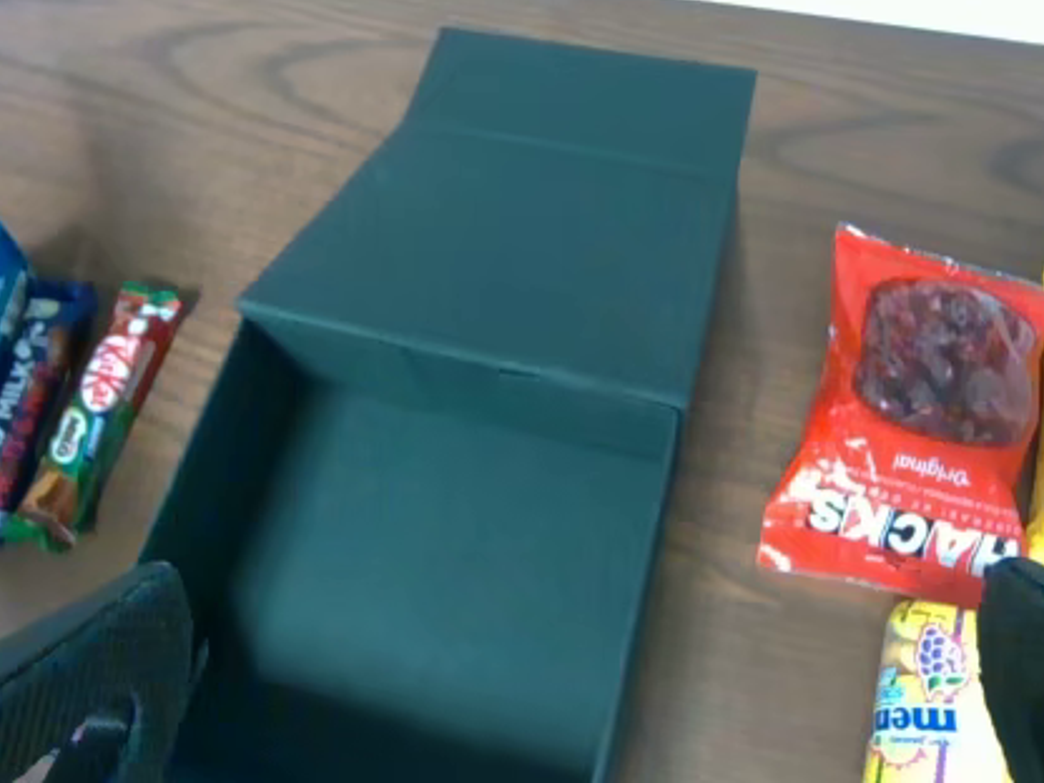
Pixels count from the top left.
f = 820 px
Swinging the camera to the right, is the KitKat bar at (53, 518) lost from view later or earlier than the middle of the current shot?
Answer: earlier
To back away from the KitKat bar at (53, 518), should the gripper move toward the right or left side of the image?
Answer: right
